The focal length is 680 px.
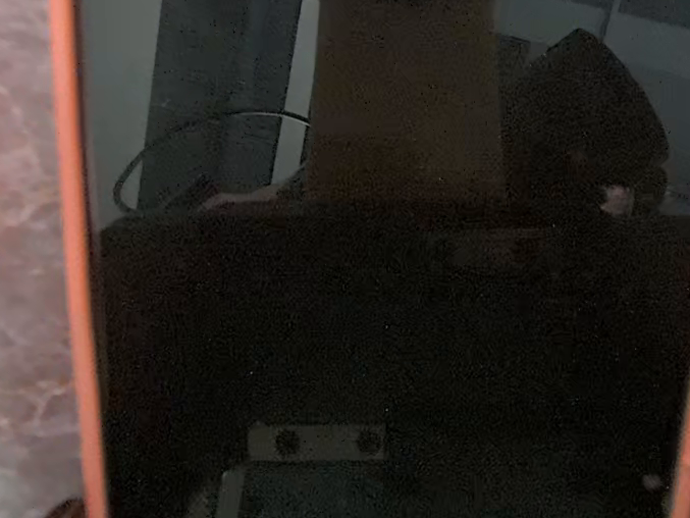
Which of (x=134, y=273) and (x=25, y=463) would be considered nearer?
(x=134, y=273)

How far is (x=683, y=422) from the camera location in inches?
3.40

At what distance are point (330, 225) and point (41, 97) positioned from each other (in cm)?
3.9

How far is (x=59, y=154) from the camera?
0.08 metres

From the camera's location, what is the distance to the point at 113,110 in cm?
7.9

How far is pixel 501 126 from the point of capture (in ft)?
0.25

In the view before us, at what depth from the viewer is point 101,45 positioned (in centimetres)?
7.6

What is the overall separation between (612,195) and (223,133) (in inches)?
1.78

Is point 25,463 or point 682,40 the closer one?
point 682,40

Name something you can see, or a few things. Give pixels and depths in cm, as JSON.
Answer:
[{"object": "orange-cased phone", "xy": [411, 166], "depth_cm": 7.8}]

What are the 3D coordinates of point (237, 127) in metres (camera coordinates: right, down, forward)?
(-0.012, -0.014, 0.078)

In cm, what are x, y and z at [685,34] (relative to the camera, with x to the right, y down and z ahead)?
(3.8, -2.3, 7.0)

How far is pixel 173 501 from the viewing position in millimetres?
96

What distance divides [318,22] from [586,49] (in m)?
0.03

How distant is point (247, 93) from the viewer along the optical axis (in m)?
0.08

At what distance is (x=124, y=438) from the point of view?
0.307ft

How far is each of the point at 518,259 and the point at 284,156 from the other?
0.03 metres
